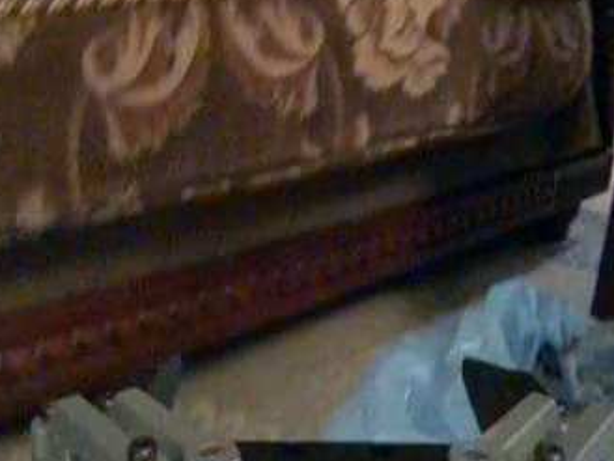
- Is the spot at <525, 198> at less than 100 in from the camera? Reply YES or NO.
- YES
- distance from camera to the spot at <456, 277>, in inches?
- 48.3 in
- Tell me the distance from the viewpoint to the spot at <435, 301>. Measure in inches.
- 44.9 in
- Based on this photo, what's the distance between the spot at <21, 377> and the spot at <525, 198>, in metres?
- 0.977 m
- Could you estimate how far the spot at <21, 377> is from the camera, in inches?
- 26.1 in
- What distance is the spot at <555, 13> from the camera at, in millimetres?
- 1040 mm
